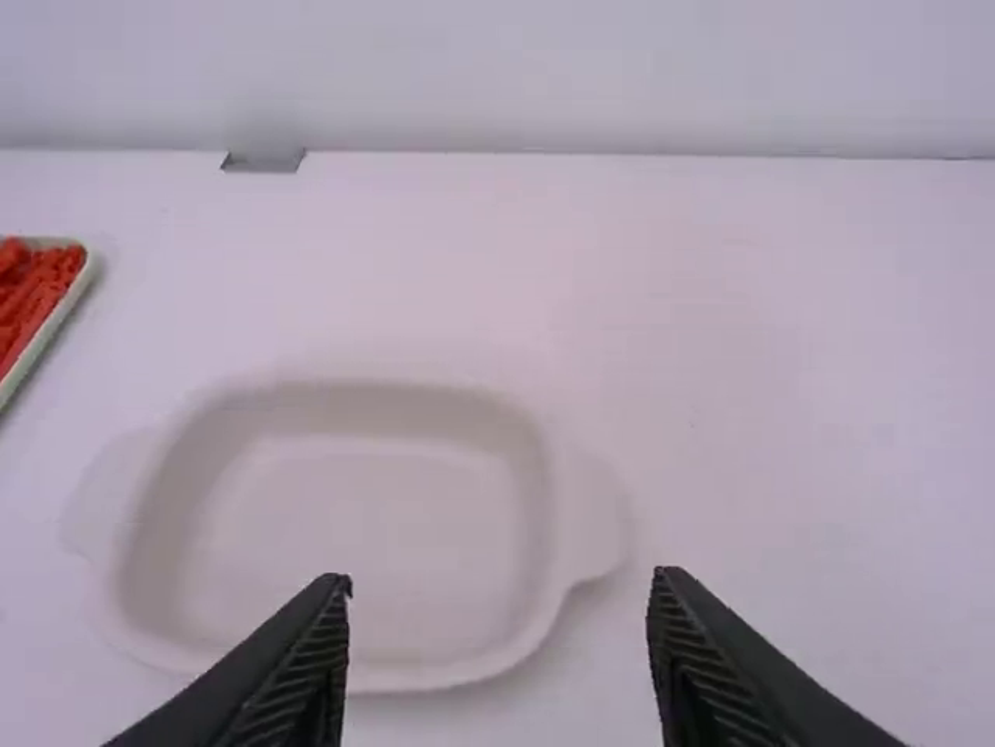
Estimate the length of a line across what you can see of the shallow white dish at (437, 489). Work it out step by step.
Actual size: about 23.7 cm
Edge pixels: (69, 542), (619, 519)
Size in pixels = sqrt((619 - 69)^2 + (542 - 519)^2) = 550 px
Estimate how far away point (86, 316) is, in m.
0.388
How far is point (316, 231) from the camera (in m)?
0.441
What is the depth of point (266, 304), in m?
0.394
